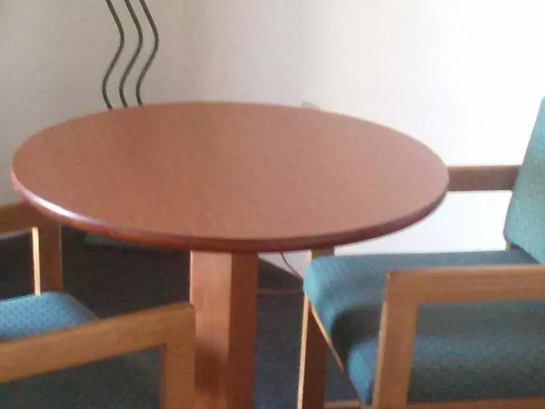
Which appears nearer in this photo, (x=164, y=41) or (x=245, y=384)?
(x=245, y=384)

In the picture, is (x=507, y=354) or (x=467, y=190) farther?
(x=467, y=190)

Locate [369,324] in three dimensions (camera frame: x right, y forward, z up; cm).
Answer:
(17, 195, -22)

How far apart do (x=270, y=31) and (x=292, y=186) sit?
138 centimetres

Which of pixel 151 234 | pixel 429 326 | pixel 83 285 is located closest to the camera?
pixel 151 234

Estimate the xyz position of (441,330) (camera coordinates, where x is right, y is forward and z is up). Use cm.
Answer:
(30, 192, -22)

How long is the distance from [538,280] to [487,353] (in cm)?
16

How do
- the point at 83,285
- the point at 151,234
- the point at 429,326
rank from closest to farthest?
the point at 151,234, the point at 429,326, the point at 83,285

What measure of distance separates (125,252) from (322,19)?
37.2 inches

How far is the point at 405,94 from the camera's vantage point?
2785 mm

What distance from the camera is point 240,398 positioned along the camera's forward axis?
6.65 ft

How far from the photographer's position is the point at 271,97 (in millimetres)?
3219

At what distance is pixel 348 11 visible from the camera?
2900 millimetres

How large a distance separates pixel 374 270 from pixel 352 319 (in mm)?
194

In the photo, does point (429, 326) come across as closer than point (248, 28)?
Yes

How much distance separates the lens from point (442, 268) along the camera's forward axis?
1833 millimetres

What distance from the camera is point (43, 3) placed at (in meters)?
3.33

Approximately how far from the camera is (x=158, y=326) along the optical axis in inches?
62.8

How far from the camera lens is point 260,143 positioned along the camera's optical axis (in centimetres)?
210

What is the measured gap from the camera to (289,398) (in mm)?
2577

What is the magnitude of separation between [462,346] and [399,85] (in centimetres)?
107

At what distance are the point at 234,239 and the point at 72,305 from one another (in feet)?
1.60

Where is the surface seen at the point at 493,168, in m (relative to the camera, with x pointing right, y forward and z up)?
(0.45, 2.25, 0.07)
